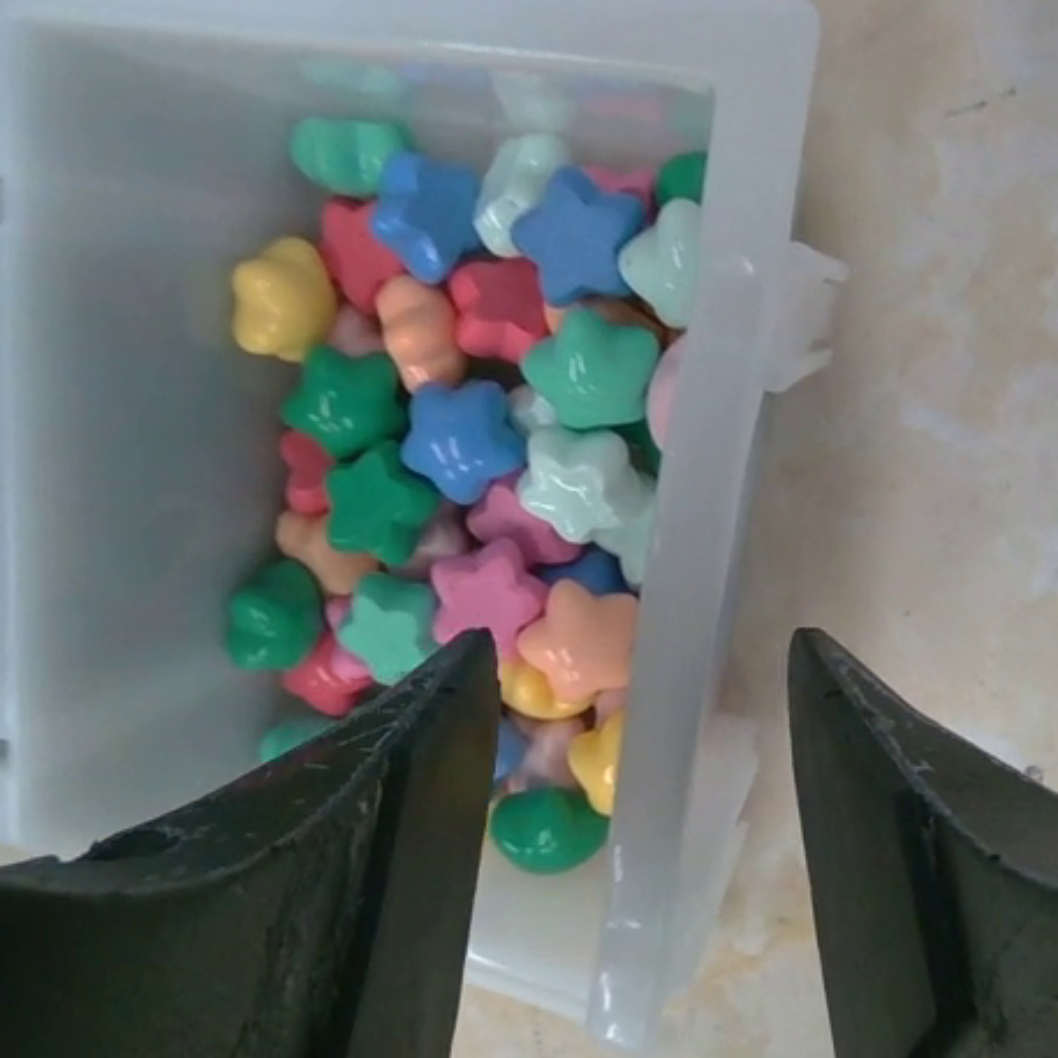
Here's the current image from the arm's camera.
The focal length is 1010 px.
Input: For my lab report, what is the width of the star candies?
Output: 2.3 cm, roughly.
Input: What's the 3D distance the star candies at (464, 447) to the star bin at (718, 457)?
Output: That's roughly 7.7 cm.
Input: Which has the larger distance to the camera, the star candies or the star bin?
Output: The star candies are more distant.
